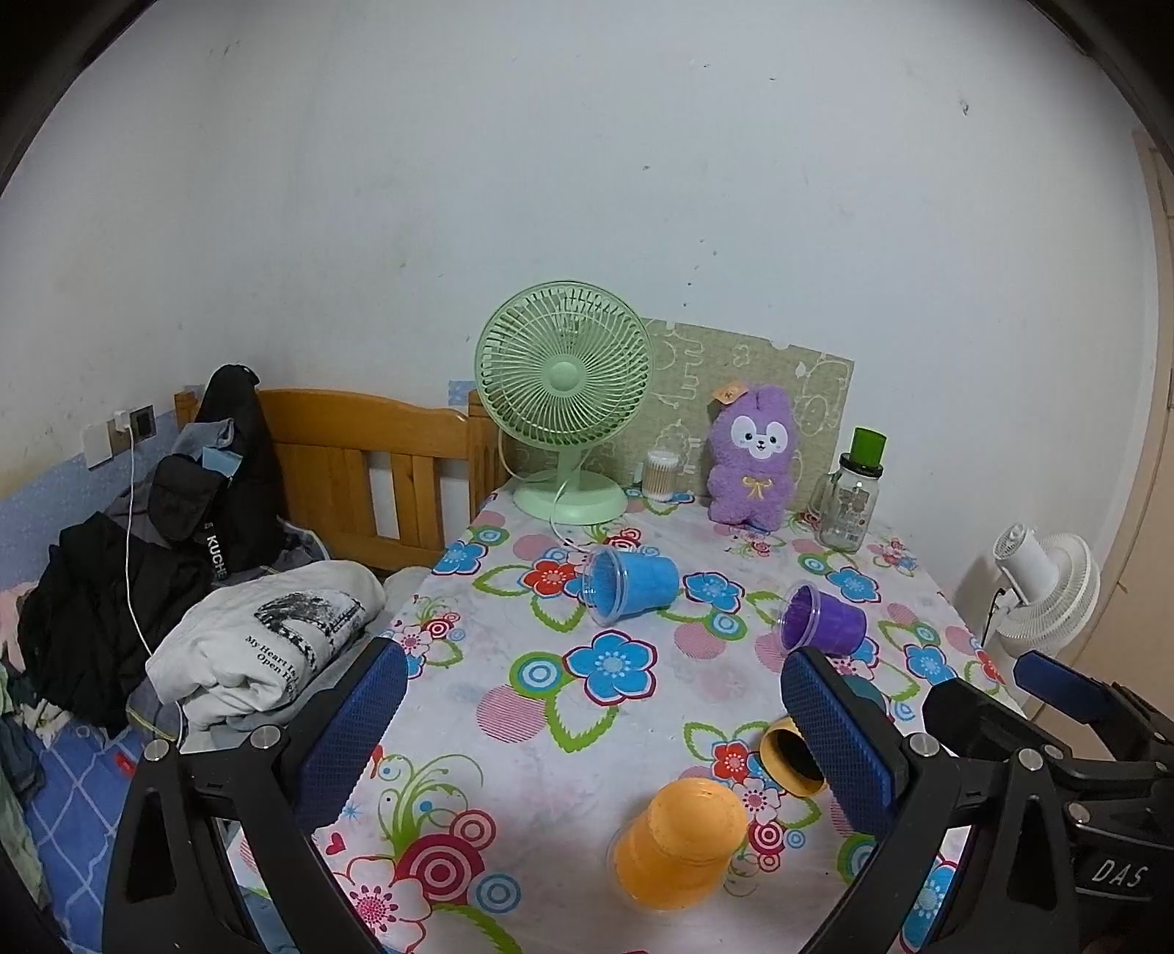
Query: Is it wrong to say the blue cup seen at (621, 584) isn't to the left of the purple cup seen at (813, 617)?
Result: yes
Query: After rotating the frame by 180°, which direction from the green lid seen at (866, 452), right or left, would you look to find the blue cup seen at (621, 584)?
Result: right
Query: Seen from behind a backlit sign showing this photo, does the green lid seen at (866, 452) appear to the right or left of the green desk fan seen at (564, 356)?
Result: left
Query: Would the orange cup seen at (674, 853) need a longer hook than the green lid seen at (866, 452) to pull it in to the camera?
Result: no
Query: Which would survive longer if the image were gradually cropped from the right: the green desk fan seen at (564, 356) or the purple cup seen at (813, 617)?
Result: the green desk fan
